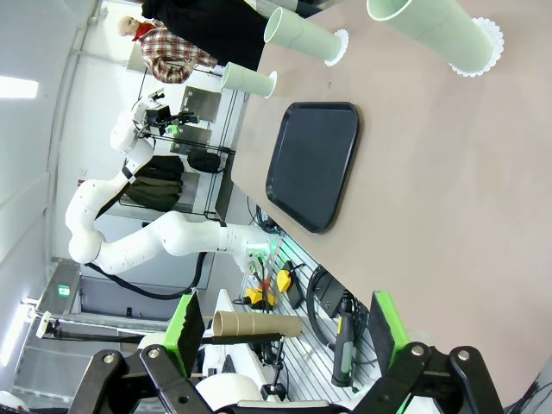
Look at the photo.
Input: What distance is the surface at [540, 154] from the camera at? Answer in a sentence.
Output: The surface at [540, 154] is at a depth of 24.1 centimetres.
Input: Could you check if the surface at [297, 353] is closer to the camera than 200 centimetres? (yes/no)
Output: yes
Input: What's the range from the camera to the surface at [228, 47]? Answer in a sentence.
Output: In camera coordinates, the surface at [228, 47] has a depth of 171.8 centimetres.
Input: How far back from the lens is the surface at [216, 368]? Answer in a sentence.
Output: The surface at [216, 368] sits 127.2 centimetres from the camera.
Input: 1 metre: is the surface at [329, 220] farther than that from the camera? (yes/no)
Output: no
